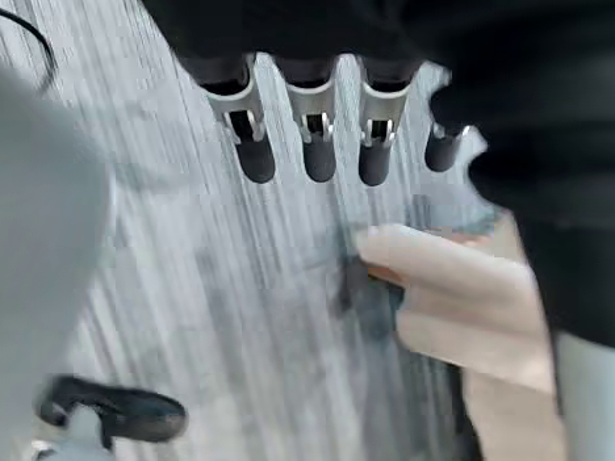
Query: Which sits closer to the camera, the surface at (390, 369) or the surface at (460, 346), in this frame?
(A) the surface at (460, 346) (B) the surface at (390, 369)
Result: A
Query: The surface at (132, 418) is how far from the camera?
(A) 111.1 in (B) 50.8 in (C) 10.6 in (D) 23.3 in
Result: D
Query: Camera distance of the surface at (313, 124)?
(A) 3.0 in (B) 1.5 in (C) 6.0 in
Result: C
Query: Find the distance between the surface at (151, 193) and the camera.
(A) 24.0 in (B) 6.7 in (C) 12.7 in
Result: A
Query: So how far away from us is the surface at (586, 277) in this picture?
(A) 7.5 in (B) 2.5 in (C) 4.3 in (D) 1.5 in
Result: B
